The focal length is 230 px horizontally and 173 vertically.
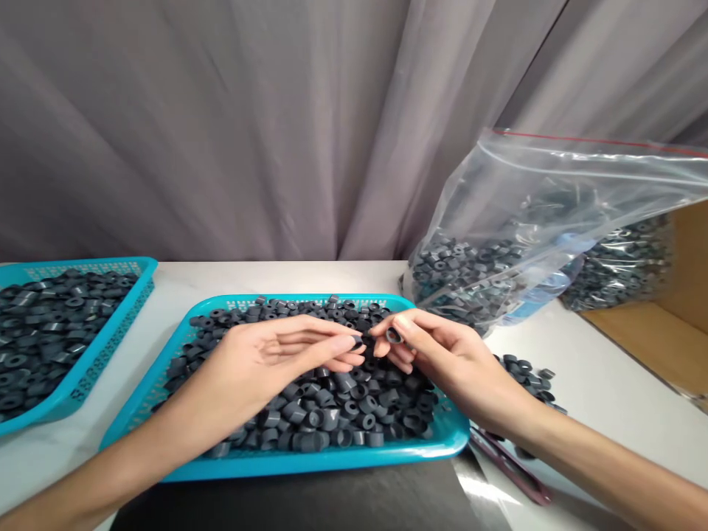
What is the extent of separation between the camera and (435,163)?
372mm

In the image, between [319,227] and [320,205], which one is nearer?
[320,205]

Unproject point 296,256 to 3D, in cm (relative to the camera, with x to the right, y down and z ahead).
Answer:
(-11.5, -2.3, 46.6)

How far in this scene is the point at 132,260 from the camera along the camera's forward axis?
1.157 ft

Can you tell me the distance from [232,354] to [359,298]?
0.195 m

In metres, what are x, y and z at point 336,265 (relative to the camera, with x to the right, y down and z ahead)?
(-0.038, 0.001, 0.493)

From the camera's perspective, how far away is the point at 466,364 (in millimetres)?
180

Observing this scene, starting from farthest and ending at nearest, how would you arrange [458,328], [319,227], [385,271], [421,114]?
1. [385,271]
2. [319,227]
3. [421,114]
4. [458,328]

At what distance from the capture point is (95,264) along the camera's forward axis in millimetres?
345

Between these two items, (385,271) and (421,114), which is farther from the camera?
(385,271)

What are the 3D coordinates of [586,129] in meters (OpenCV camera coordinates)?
(0.294, -0.228, 0.310)

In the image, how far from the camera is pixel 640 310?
39.6 centimetres

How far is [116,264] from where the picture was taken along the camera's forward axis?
349mm

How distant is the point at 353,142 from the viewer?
12.91 inches

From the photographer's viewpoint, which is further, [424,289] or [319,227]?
[319,227]

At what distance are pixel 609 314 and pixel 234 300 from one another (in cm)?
58.7

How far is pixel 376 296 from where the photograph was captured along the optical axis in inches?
12.68

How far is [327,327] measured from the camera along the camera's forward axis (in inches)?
7.24

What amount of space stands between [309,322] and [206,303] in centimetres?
18.0

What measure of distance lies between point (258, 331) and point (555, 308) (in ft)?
1.630

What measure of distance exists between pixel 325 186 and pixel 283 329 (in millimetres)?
277

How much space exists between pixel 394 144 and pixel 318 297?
271mm

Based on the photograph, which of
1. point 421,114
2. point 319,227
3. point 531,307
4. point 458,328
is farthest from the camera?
point 319,227
